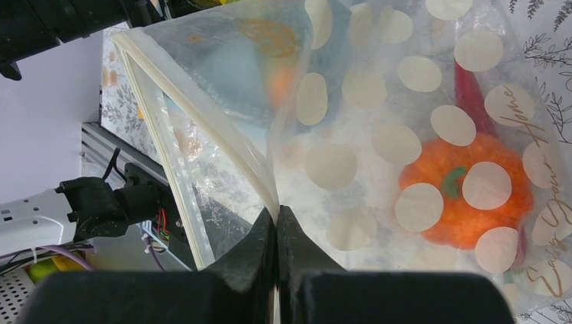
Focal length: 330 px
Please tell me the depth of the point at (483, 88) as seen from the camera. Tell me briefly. Estimated at 0.259 metres.
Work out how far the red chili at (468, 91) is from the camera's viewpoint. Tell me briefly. Looks like 0.263 metres.
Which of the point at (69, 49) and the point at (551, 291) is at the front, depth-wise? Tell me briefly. The point at (551, 291) is closest.
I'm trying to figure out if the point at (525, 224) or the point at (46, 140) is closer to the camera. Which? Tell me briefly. The point at (525, 224), by the look of it.
